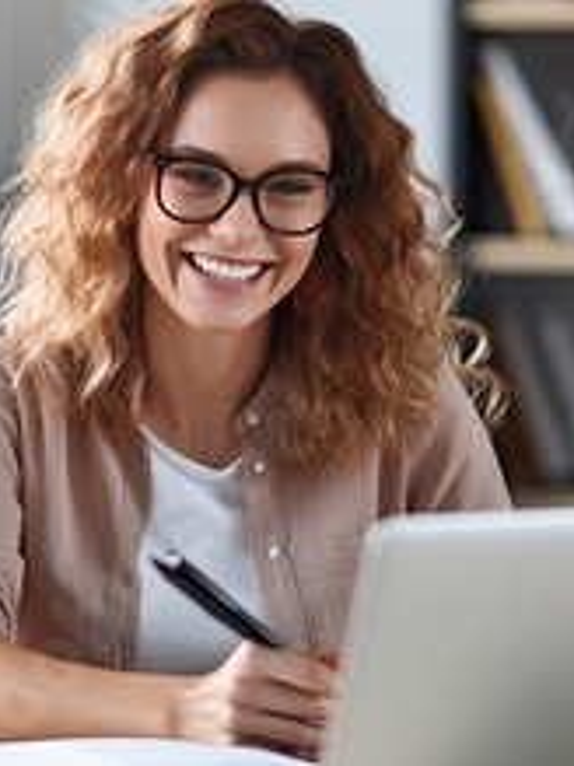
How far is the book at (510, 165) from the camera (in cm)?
391.2
